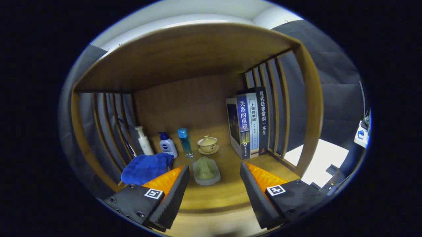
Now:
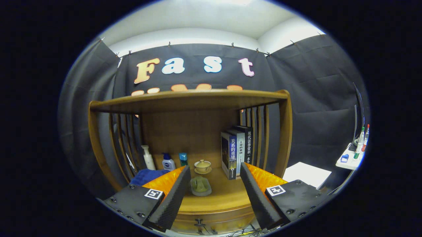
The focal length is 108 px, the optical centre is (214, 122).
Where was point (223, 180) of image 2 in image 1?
[234, 161]
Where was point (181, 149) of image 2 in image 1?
[180, 126]
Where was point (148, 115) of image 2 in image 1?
[140, 92]
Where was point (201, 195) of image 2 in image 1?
[207, 184]
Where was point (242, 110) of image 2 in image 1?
[248, 72]
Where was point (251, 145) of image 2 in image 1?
[265, 110]
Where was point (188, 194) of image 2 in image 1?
[190, 184]
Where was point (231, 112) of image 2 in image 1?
[236, 76]
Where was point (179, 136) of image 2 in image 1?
[176, 111]
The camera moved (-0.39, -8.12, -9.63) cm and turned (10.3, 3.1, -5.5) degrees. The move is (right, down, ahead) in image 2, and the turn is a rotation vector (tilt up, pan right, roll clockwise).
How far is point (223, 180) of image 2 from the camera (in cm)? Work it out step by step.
Same point in image 1: (234, 161)
Lens distortion: too large to triangulate
Estimated depth: about 44.2 cm
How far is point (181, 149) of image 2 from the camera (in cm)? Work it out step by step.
Same point in image 1: (180, 126)
Lens distortion: too large to triangulate
Estimated depth: about 56.1 cm
